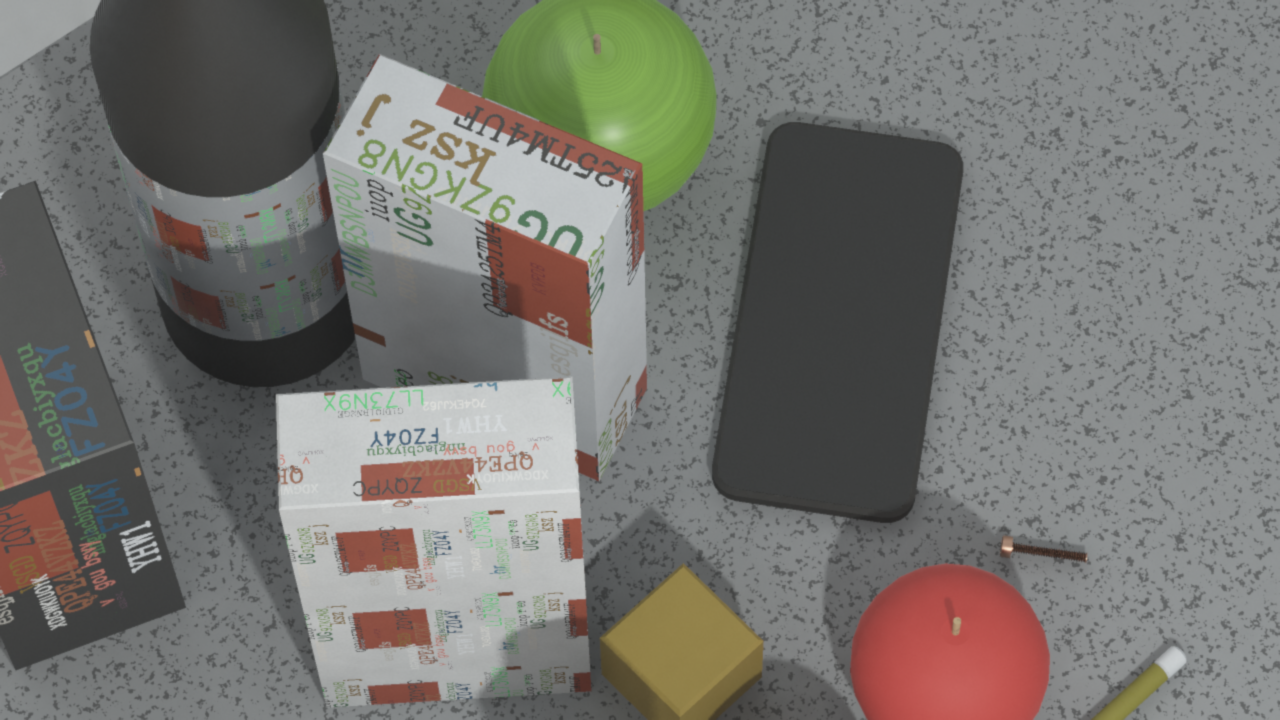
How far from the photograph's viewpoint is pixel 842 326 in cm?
142.8

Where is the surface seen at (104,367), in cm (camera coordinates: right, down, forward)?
(-16.8, 0.2, 127.2)

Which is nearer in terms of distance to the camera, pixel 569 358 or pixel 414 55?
pixel 569 358

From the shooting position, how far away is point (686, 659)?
52.96 inches

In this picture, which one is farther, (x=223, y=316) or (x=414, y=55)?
(x=414, y=55)

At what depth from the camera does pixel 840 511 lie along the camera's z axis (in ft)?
4.60

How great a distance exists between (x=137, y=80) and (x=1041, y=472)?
36.0 centimetres

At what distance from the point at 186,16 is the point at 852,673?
31.9 centimetres

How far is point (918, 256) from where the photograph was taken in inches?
56.64

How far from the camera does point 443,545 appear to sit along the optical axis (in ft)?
4.10

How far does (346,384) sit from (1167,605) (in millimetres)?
297

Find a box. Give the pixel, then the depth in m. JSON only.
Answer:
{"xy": [437, 539], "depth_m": 1.246}

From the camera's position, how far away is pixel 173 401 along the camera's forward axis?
1427 mm

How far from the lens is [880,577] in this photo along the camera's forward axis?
139.8 cm

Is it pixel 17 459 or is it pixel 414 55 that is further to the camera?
pixel 414 55

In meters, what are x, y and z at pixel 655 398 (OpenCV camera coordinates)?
(0.005, 0.014, 1.426)

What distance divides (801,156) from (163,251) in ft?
0.80

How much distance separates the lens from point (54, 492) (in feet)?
4.17

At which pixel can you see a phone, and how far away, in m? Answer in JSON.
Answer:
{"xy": [838, 323], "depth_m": 1.428}
